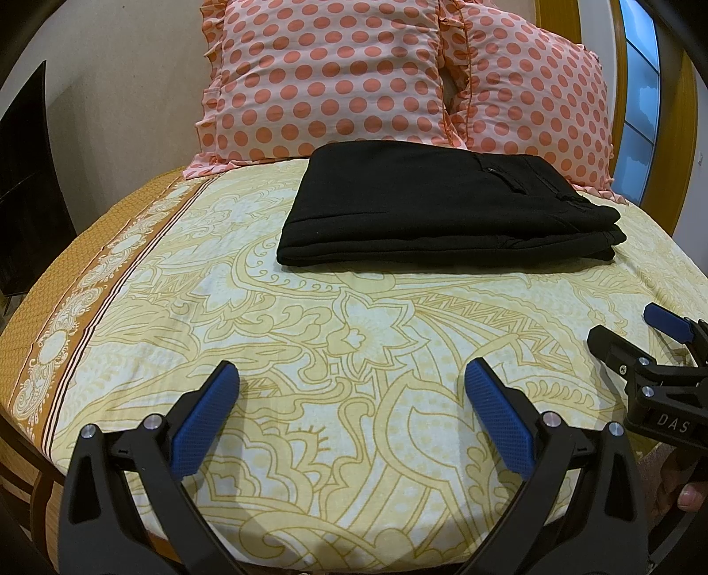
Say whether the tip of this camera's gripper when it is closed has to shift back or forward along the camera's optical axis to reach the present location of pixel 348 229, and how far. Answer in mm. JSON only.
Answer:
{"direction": "forward", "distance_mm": 41}

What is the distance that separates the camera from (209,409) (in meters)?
0.079

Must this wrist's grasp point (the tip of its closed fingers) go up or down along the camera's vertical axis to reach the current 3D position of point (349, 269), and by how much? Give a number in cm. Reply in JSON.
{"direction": "up", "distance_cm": 4.8}

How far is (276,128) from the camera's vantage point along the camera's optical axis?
0.375 m

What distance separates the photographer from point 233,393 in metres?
0.102

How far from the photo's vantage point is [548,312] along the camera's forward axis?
14.1 centimetres

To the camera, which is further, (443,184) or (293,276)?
(443,184)

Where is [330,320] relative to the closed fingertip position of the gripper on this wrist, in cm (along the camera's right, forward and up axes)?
(-1.2, 1.4, 1.8)

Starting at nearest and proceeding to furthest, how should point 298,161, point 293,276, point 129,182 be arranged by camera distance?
point 293,276 → point 298,161 → point 129,182

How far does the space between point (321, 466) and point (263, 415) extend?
0.033m

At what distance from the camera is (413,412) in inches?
4.10

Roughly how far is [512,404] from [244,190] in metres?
0.336

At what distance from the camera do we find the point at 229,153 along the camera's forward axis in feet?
1.333

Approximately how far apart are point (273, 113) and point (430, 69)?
0.927 feet

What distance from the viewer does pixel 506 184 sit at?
0.240 metres

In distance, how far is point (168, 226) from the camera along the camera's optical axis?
0.815ft

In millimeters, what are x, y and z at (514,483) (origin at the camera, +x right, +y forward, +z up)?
(64, 74, -78)

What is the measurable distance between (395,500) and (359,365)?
0.064 metres

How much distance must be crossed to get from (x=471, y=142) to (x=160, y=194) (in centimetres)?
56.1

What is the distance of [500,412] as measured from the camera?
7.7 centimetres

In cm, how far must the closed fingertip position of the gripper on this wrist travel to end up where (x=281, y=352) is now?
3.5

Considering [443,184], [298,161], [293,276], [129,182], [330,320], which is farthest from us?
[129,182]

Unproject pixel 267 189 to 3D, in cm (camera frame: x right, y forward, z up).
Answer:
(-10.2, 29.9, 12.0)

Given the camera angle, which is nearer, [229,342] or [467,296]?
[229,342]

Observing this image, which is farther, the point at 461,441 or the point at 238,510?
the point at 461,441

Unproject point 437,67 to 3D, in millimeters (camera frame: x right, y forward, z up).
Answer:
(155, 358, 409)

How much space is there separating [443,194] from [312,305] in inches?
5.98
